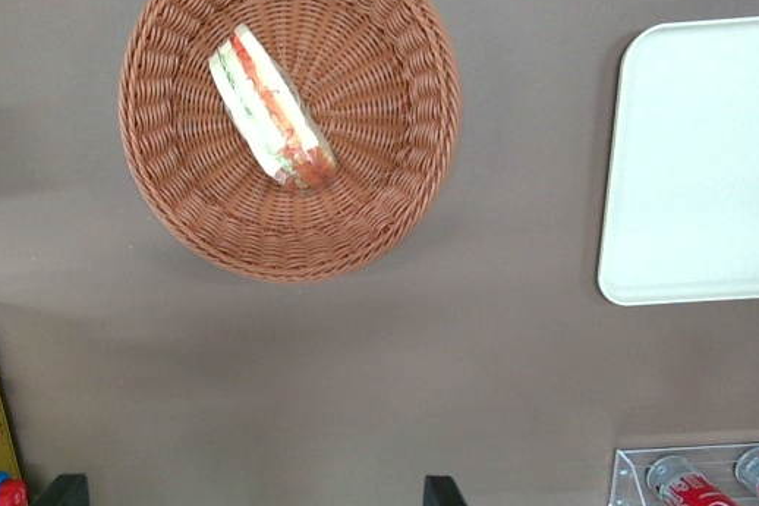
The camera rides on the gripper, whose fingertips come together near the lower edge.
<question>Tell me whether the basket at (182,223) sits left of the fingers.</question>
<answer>Yes</answer>
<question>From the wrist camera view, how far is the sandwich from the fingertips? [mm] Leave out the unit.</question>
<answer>352</answer>
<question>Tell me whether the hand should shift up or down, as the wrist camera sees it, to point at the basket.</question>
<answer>up</answer>
